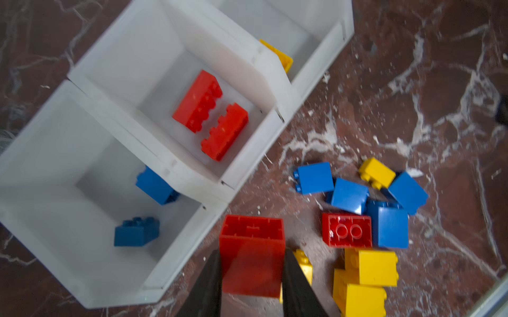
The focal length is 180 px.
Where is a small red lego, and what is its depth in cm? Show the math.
Position in the image: (216, 145)
Opposite edges: (208, 155), (242, 108)
Size in pixels = √((242 − 208)² + (155 − 108)²) = 58 px
Actual size ≈ 6.2 cm
Distance from the camera = focal length × actual size ÷ size in pixels = 180 × 6.2 ÷ 58 = 19.2 cm
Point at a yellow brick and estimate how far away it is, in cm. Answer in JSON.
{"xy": [371, 264], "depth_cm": 18.7}
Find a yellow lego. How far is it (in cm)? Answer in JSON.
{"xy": [374, 173], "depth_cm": 21.2}
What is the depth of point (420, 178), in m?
0.226
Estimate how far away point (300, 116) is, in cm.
23.6
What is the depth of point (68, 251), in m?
0.157
